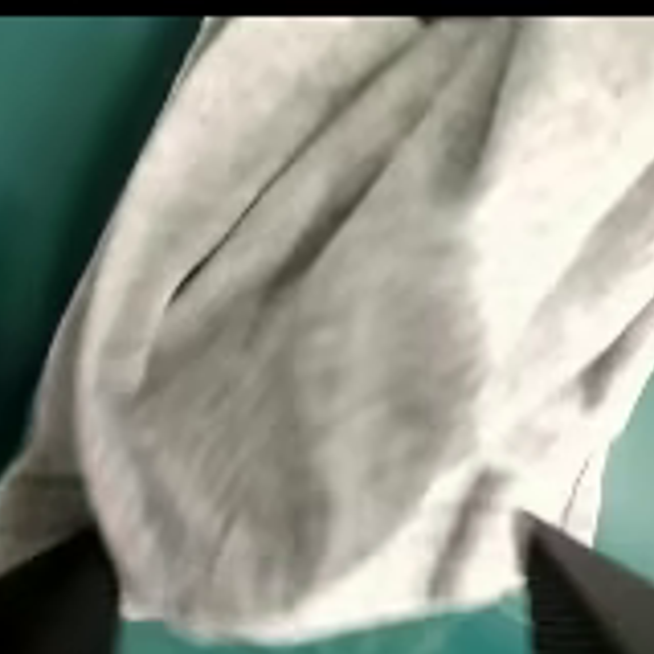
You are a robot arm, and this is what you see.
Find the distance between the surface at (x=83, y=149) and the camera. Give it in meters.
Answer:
~0.144 m
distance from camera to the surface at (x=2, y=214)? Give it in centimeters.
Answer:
~14.0 cm
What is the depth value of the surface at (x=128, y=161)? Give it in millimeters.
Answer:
~149 mm
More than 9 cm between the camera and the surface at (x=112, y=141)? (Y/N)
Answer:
Y
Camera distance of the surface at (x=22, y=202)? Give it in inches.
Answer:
~5.6 in
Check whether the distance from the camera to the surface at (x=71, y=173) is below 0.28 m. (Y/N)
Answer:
Y
